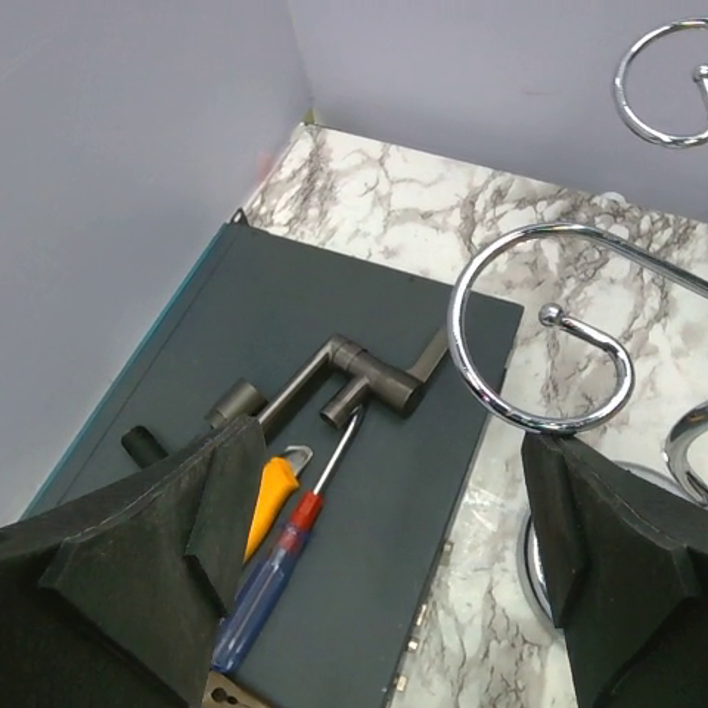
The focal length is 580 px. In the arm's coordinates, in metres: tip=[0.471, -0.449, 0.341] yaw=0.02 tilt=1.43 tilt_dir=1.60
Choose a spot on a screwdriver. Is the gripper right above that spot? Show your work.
Screwdriver: pixel (263, 586)
Where the gripper would land: (426, 617)
Offset right in the picture ≈ -0.104 m
Offset up in the picture ≈ 0.011 m
Picture right, in the arm's axes = (cos(yaw), sin(yaw)) = (cos(0.02), sin(0.02)) = (1.000, 0.020)
Picture up, in the arm's axes = (-sin(yaw), cos(yaw)) = (-0.020, 1.000)
Move = offset right × picture right + offset up × picture up = -0.104 × (1.000, 0.020) + 0.011 × (-0.020, 1.000) = (-0.104, 0.009) m
New position = tip + move = (0.471, -0.449) + (-0.104, 0.009) = (0.367, -0.440) m
Distance to move = √((-0.104)² + 0.009²) = 0.104 m
Lined up (within 0.02 m)? 0.104 ≥ 0.02, so no
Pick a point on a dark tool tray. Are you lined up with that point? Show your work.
Dark tool tray: pixel (263, 298)
Where the gripper would land: (426, 617)
Offset right in the picture ≈ -0.137 m
Offset up in the picture ≈ 0.246 m
Picture right, in the arm's axes = (cos(yaw), sin(yaw)) = (cos(0.02), sin(0.02)) = (1.000, 0.020)
Picture up, in the arm's axes = (-sin(yaw), cos(yaw)) = (-0.020, 1.000)
Move = offset right × picture right + offset up × picture up = -0.137 × (1.000, 0.020) + 0.246 × (-0.020, 1.000) = (-0.142, 0.243) m
New position = tip + move = (0.471, -0.449) + (-0.142, 0.243) = (0.329, -0.206) m
Distance to move = √((-0.142)² + 0.243²) = 0.281 m
Lined up (within 0.02 m)? 0.281 ≥ 0.02, so no
